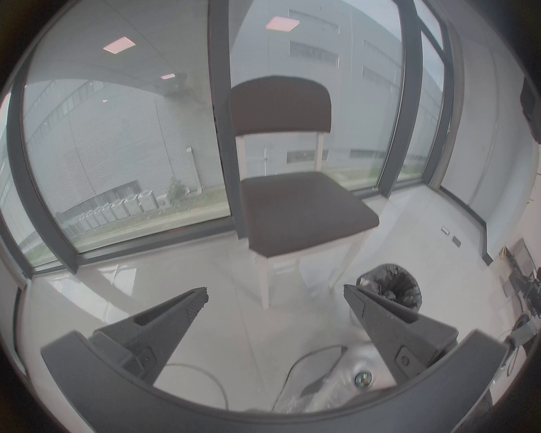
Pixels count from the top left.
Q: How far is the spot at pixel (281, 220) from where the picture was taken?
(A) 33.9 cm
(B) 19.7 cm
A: A
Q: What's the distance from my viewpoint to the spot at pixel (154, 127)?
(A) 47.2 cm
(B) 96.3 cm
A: A
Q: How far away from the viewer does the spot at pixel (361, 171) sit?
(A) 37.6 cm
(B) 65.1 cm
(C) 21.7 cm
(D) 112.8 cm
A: D
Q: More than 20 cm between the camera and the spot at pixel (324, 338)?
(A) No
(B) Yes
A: B
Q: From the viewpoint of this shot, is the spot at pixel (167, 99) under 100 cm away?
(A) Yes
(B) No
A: A
